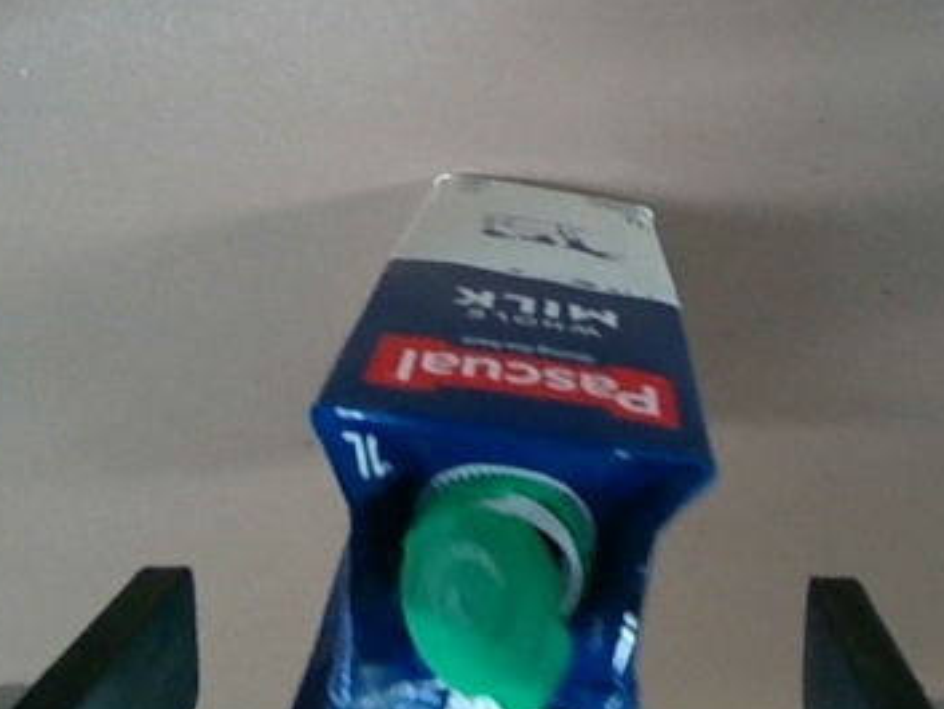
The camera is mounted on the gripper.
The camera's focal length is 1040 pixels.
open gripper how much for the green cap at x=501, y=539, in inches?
1.1 inches
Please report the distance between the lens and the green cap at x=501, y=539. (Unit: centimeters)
16.4 centimeters
